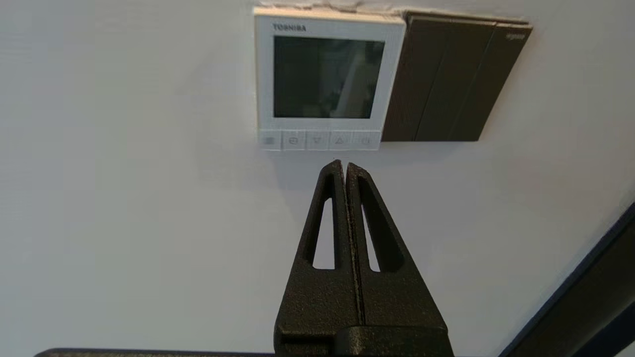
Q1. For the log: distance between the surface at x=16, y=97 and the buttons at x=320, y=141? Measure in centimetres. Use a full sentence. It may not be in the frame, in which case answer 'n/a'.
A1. The actual distance between the surface at x=16, y=97 and the buttons at x=320, y=141 is close to 18.0 centimeters.

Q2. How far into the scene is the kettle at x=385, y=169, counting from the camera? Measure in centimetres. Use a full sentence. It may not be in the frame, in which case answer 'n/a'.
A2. n/a

